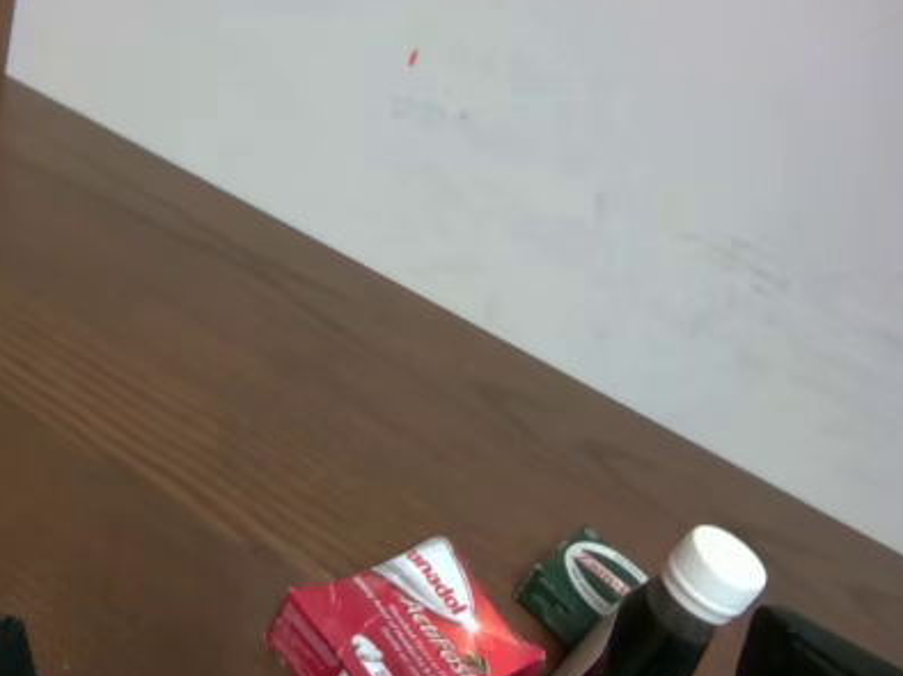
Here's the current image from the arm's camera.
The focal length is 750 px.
Q: Were the white cap at x=716, y=574 exchanged with an item placed at the very middle of the picture, in which direction, left or right, would the item be carried?
A: right
Q: If the white cap at x=716, y=574 tows the small green packet at x=580, y=578 behind it, which way is the pair heading in the image, left or right?
A: right
